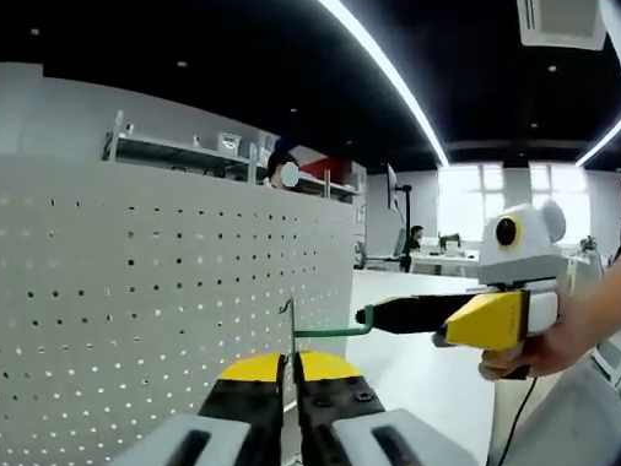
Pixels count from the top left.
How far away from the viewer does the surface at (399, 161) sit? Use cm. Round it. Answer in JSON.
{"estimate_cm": 529}
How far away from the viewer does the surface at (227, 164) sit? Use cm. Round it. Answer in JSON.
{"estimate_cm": 280}
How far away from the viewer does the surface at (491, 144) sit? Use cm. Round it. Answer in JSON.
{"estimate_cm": 411}
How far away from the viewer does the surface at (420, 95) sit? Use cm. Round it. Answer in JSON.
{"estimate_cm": 294}
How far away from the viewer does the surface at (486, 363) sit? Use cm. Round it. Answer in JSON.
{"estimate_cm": 17}
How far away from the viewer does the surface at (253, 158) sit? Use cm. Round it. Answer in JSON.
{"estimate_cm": 256}
